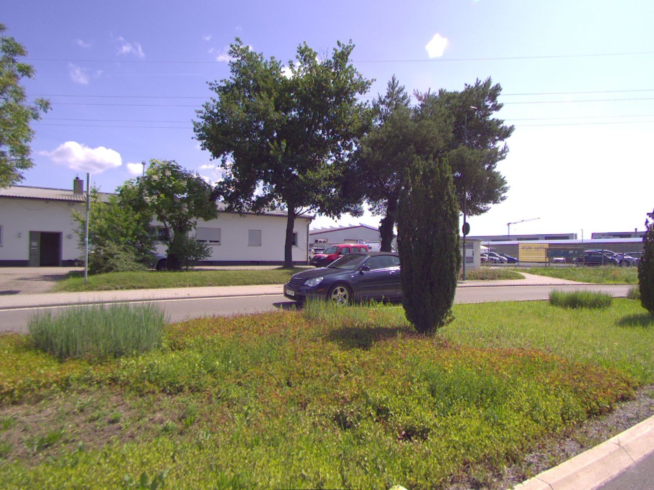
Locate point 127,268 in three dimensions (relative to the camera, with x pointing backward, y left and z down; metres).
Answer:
(-16.36, 8.17, 0.91)

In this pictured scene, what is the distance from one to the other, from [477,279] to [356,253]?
434 inches

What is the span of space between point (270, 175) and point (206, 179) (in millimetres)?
3212

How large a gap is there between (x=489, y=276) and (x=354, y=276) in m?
13.1

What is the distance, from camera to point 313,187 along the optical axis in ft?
69.9

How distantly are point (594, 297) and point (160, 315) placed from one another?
1090 cm

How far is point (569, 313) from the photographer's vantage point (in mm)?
9379

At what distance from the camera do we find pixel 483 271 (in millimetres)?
21312

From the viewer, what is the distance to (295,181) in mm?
19858

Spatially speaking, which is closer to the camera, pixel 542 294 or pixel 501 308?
pixel 501 308

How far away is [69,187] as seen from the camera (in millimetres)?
34446

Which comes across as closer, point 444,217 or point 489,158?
point 444,217

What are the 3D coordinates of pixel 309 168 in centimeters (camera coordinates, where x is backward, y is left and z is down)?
(-2037, 91, -371)

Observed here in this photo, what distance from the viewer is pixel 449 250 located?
6294 millimetres

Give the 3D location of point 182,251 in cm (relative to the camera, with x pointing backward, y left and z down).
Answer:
(-1905, 689, 30)

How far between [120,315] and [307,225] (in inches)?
1196

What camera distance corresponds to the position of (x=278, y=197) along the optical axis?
71.2 feet

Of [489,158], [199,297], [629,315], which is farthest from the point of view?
[489,158]

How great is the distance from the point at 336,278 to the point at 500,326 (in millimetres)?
4604

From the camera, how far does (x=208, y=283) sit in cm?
1466

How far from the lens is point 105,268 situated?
1600 cm

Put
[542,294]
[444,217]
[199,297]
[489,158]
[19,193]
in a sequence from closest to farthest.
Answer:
1. [444,217]
2. [199,297]
3. [542,294]
4. [489,158]
5. [19,193]

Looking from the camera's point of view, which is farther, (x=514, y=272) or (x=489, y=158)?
(x=514, y=272)
